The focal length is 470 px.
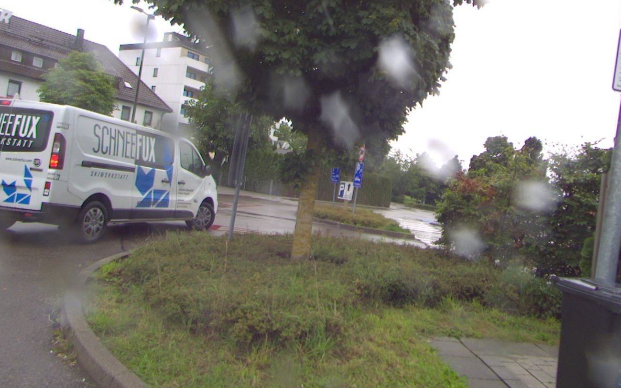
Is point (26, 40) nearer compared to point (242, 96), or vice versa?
point (242, 96)

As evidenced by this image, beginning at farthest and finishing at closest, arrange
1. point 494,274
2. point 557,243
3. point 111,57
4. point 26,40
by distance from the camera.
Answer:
point 111,57, point 26,40, point 557,243, point 494,274

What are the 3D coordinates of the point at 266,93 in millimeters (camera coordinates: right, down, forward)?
(-508, -1132, 5546)

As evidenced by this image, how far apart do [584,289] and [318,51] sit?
4.37 m

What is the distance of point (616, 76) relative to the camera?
4.18 meters

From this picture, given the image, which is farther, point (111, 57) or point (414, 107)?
point (111, 57)

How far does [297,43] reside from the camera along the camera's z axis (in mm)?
4585

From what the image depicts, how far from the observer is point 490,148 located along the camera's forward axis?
120 feet

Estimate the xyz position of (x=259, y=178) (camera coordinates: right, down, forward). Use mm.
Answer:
(-3423, -1023, 33095)

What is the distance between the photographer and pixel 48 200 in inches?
269

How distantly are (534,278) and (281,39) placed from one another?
4746 mm

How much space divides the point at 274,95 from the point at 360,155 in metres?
1.90

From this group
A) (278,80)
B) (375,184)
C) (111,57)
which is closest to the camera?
(278,80)

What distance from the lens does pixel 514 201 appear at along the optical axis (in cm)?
816

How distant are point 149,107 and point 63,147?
49.9 metres

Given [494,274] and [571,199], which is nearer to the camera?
[494,274]

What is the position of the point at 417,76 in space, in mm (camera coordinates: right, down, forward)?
(1036, -1098, 4441)

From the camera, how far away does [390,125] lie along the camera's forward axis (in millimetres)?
5822

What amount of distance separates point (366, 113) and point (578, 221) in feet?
12.8

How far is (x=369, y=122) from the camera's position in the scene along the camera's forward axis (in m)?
5.70

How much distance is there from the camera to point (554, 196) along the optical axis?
7.28 meters

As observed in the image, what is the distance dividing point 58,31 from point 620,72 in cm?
5713

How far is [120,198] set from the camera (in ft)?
26.7
